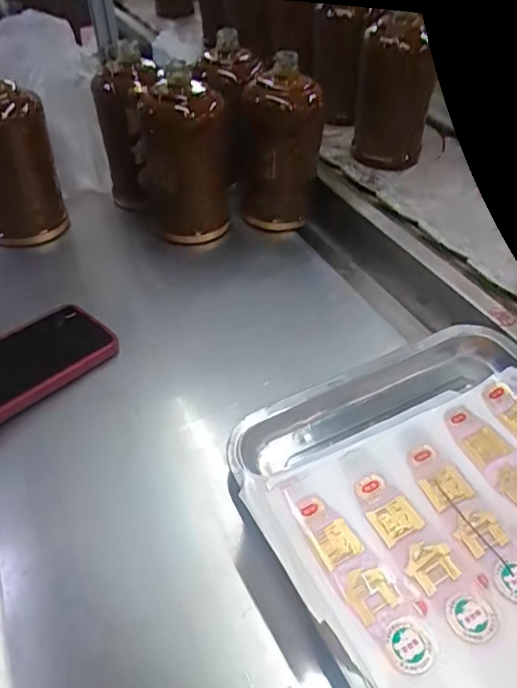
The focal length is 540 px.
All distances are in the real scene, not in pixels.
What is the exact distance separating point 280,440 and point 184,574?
0.117 m

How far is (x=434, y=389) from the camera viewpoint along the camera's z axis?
0.448 m

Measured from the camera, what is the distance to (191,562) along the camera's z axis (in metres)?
0.355

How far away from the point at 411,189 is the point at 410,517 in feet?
1.455

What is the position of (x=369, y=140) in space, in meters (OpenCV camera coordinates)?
(0.149, -0.272, 0.723)

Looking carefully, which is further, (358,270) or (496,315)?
(358,270)

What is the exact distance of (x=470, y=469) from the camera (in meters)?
0.394

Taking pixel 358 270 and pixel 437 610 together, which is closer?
pixel 437 610

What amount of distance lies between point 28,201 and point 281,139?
0.949ft

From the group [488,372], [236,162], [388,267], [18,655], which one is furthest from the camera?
[236,162]

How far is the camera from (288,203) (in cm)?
64.6

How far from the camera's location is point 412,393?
44.2 cm

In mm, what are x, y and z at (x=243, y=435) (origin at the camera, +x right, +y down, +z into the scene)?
(-11, 68, 403)

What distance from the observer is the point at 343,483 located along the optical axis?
0.390 metres

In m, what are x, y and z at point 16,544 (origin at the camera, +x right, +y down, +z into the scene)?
(-0.164, 0.136, 0.368)

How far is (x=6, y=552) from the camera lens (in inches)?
14.23

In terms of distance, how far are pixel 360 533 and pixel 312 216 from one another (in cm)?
40.6

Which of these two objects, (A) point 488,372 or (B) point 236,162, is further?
(B) point 236,162

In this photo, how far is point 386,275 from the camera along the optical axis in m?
0.592

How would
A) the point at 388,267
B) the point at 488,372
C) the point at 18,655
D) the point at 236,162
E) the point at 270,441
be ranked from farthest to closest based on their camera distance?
the point at 236,162
the point at 388,267
the point at 488,372
the point at 270,441
the point at 18,655

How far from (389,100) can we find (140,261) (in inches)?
14.70

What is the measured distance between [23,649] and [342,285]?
0.425 m

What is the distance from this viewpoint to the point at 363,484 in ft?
1.268
